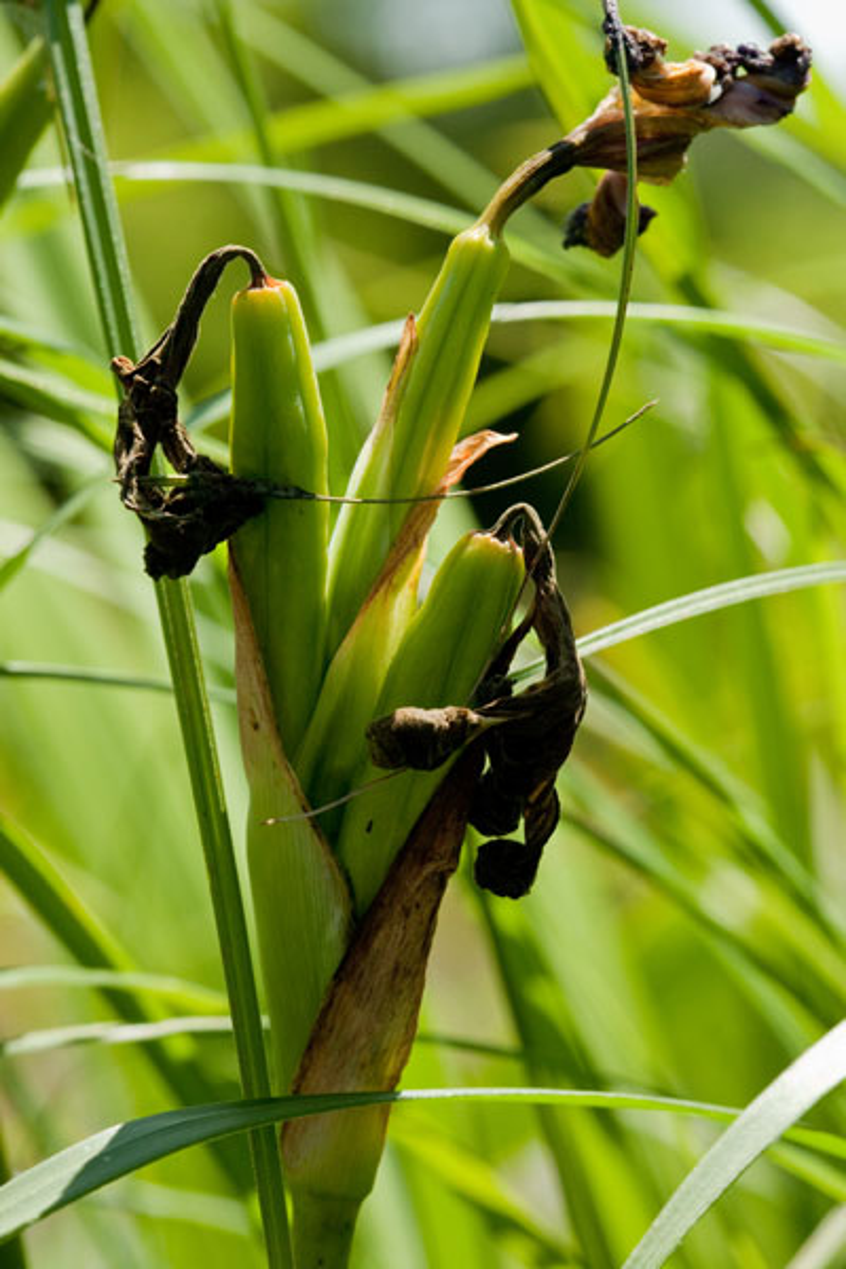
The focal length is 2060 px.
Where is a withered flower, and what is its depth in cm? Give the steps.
Pixel: (675, 119)
Endpoints: (565, 227), (794, 34)
Size in pixels = sqrt((794 - 565)^2 + (227 - 34)^2) = 299 px
Physical size: about 3.7 cm
Distance from the camera = focal length * physical size / size in pixels = 2060 * 3.7 / 299 = 25.5 cm
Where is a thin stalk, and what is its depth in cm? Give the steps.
Pixel: (622, 276)
Endpoints: (550, 538), (614, 5)
Size in pixels = sqrt((614 - 550)^2 + (538 - 5)^2) = 537 px
Physical size: about 5.6 cm
Distance from the camera = focal length * physical size / size in pixels = 2060 * 5.6 / 537 = 21.5 cm
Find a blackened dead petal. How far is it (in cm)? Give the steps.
Pixel: (508, 728)
Endpoints: (483, 885), (534, 512)
Size in pixels = sqrt((534 - 483)^2 + (885 - 512)^2) = 376 px
Physical size: about 4.3 cm
Distance from the camera = focal length * physical size / size in pixels = 2060 * 4.3 / 376 = 23.6 cm
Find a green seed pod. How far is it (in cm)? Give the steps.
Pixel: (282, 525)
Endpoints: (269, 280), (295, 749)
Size in pixels = sqrt((295 - 269)^2 + (749 - 280)^2) = 470 px
Physical size: about 5.4 cm
Distance from the camera = focal length * physical size / size in pixels = 2060 * 5.4 / 470 = 23.7 cm
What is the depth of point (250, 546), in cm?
24.2
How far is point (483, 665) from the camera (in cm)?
23.8
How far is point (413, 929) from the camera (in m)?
0.24
